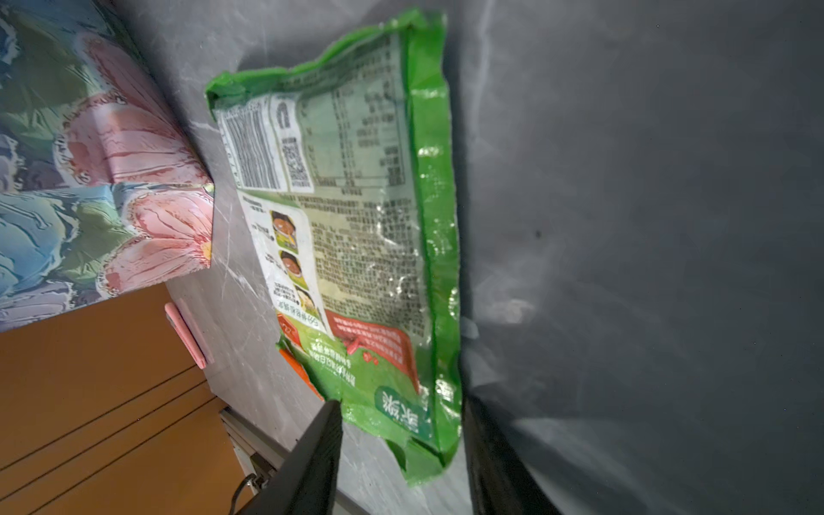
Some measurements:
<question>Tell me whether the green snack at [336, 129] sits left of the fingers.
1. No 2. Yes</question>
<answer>2</answer>
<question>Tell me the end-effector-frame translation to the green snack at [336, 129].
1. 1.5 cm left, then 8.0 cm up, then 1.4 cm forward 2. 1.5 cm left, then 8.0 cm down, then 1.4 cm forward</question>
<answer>1</answer>
